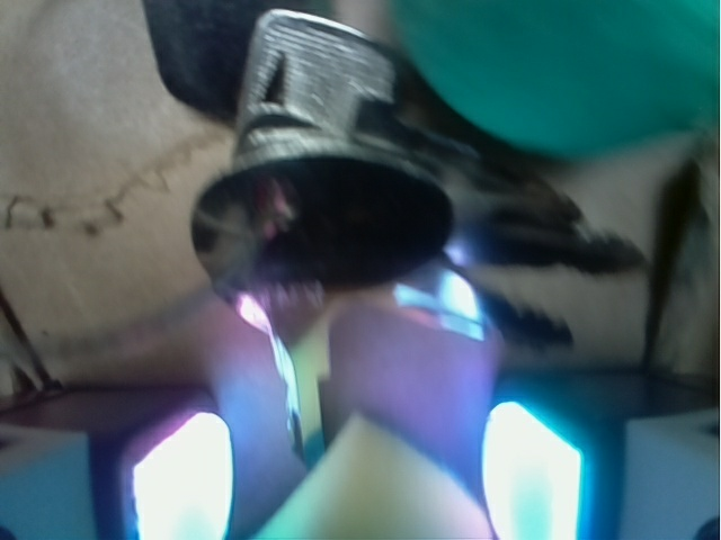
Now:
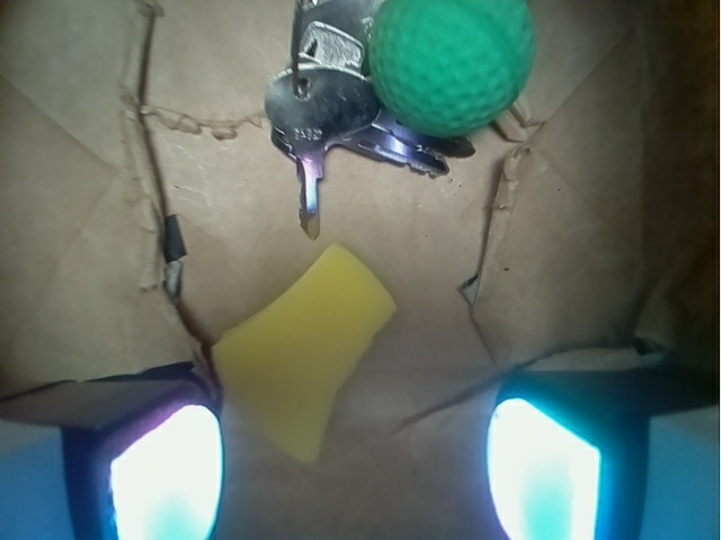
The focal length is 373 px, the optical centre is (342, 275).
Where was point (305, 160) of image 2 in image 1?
moved
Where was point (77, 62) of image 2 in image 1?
out of view
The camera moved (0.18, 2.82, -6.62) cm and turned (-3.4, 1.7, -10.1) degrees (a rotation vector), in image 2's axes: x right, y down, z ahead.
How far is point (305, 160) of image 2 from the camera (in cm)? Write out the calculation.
Match in image 1: it moved, so can't triangulate
Estimated depth ~ 11.4 cm
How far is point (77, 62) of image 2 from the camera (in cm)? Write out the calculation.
Match in image 1: out of view, so can't triangulate
Estimated depth ~ 10.3 cm
